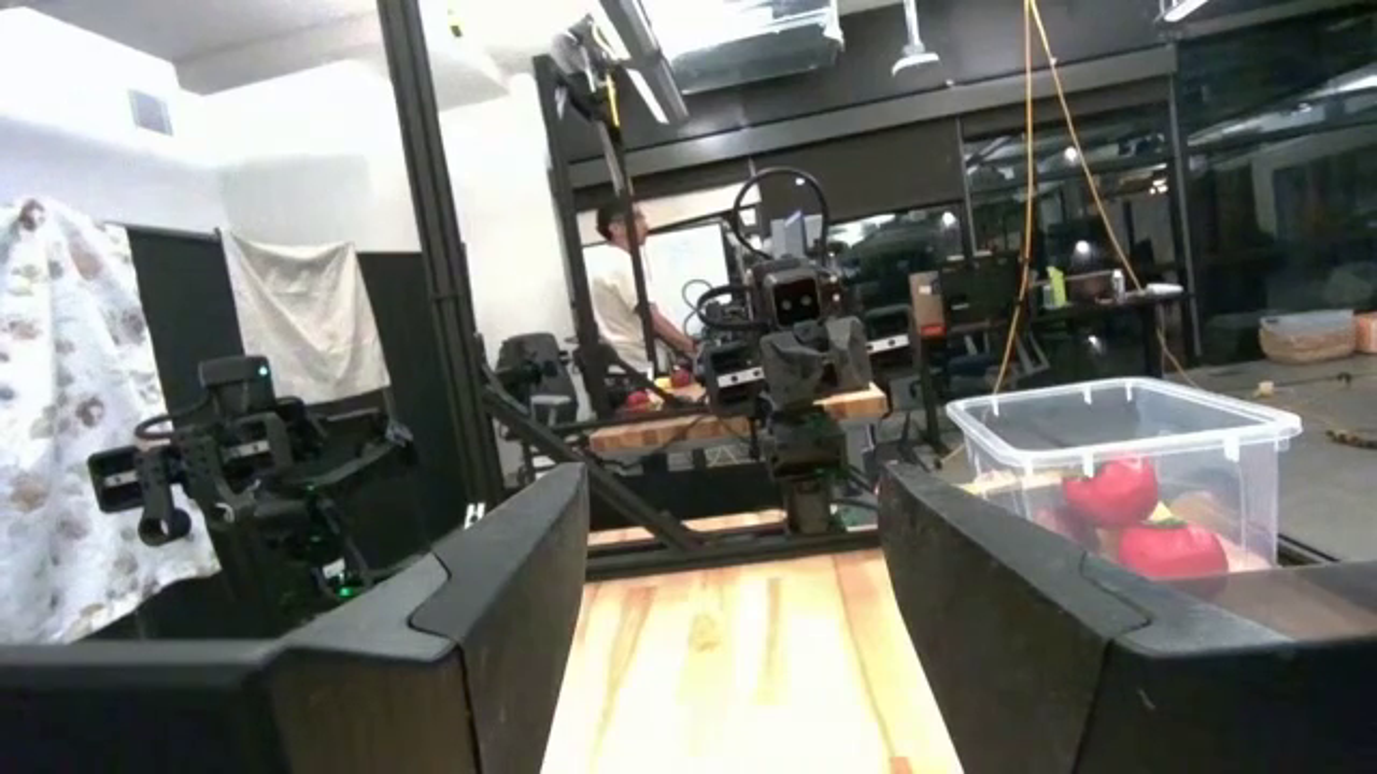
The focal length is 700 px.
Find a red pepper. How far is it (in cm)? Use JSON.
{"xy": [1111, 497], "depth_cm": 46.8}
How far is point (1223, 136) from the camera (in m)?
3.838
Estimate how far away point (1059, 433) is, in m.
0.681
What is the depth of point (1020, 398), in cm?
69.0
